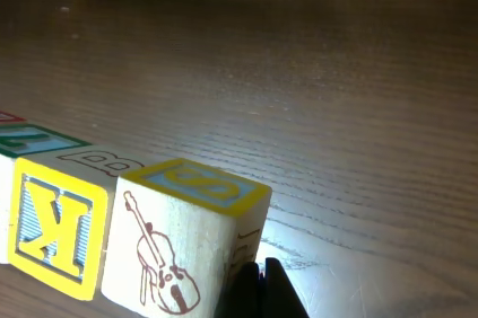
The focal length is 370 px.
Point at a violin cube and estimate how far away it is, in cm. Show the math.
Position in the image: (175, 254)
Opposite edges: (111, 226), (243, 262)
Span in the image = sqrt((243 - 111)^2 + (262 - 226)^2) = 137 px
True span ≈ 3.2 cm
Depth = focal length * true span / span in the image = 370 * 3.2 / 137 = 8.6 cm
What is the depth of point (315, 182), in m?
0.213
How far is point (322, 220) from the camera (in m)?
0.217
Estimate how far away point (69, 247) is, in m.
0.090
